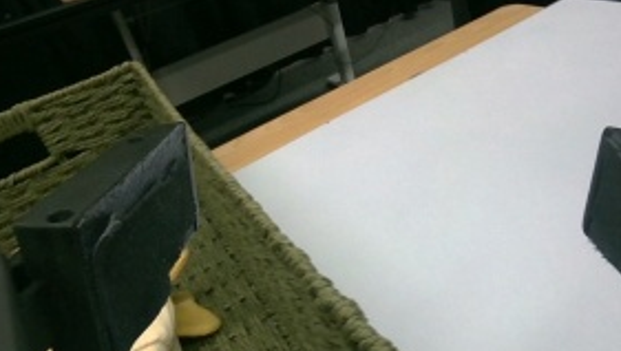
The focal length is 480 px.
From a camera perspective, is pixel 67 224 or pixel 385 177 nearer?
pixel 67 224

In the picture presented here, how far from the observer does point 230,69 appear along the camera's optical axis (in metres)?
1.854

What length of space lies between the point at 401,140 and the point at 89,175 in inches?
14.76

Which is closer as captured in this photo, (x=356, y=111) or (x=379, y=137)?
(x=379, y=137)

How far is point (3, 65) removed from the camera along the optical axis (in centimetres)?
157.9

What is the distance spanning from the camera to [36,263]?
0.232 ft

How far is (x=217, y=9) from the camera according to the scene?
5.764ft

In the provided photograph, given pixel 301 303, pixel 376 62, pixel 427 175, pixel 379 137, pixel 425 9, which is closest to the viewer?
pixel 301 303

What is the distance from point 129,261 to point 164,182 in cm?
1.7

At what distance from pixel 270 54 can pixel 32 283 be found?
6.256 ft

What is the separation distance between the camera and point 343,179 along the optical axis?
1.343 feet

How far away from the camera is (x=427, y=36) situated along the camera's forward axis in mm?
2257

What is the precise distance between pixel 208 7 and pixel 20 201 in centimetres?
146.8

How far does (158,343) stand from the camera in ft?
0.806

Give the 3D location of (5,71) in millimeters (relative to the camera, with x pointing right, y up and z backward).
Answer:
(-951, 327, -1589)

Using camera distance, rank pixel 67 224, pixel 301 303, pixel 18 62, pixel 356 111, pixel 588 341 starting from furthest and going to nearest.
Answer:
pixel 18 62 → pixel 356 111 → pixel 588 341 → pixel 301 303 → pixel 67 224

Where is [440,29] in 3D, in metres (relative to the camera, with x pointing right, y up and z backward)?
(0.641, 0.715, -2.286)

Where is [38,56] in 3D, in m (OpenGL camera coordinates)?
(-0.846, 0.375, -1.577)

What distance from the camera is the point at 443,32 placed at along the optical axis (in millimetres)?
2263

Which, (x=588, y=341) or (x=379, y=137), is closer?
(x=588, y=341)

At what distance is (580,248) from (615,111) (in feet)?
0.561

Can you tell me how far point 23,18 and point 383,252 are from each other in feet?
3.124

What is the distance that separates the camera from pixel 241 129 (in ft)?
6.627
